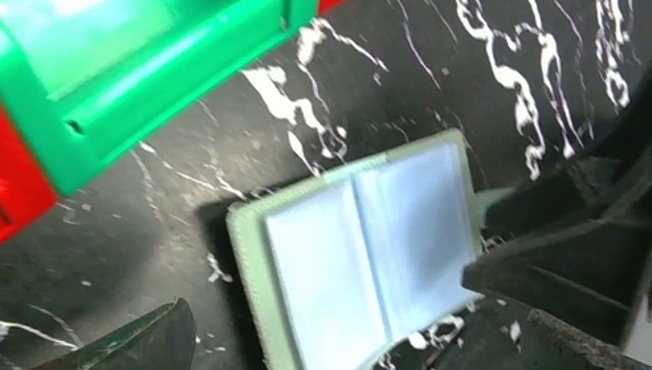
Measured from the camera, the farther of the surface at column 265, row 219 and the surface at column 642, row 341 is the surface at column 642, row 341.
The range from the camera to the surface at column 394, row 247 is 0.298 m.
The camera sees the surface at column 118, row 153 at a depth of 0.198 m.
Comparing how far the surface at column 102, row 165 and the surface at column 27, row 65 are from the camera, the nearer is the surface at column 27, row 65.
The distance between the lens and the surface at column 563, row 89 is 0.389 m.
